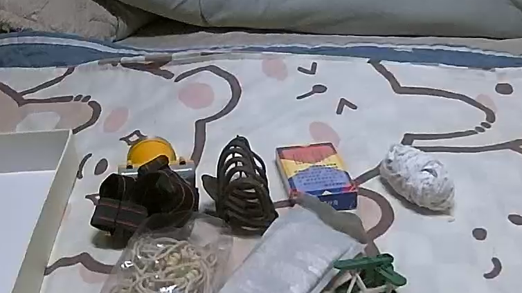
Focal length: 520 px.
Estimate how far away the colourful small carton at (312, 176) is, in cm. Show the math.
True size ~ 6.2 cm
Opposite edges: (283, 176), (349, 176)
Size in pixels = 349 - 283 = 66 px
Depth = focal length * true size / size in pixels = 520 * 6.2 / 66 = 48.8 cm
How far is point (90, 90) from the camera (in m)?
0.622
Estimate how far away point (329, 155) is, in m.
0.509
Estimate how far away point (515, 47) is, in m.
0.762
